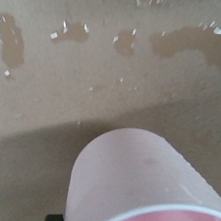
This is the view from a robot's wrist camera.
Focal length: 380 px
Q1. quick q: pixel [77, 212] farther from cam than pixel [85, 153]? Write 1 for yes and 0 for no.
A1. 0

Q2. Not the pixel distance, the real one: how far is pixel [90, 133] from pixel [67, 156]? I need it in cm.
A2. Approximately 2.1 cm

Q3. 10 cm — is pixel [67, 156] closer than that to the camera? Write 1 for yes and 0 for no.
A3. 0

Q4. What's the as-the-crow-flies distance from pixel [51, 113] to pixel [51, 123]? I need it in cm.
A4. Approximately 0.6 cm

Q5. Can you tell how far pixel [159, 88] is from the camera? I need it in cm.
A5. Approximately 21.8 cm

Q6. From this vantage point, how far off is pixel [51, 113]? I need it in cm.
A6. Approximately 21.7 cm

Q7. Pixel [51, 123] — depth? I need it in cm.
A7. Approximately 21.9 cm

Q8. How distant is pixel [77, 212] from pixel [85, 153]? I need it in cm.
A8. Approximately 5.8 cm

